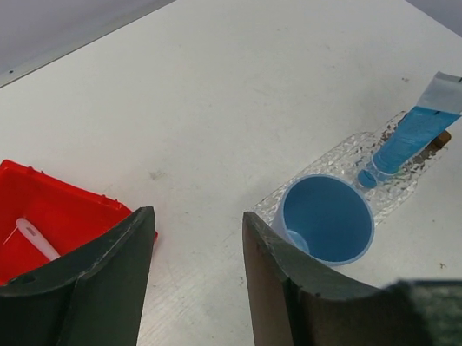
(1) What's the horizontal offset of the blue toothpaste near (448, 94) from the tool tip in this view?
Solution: 24.7 centimeters to the right
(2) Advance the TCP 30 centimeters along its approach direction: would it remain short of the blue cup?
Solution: Nope
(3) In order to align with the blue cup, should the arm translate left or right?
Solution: Right
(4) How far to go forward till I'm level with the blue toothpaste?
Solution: 20.7 centimeters
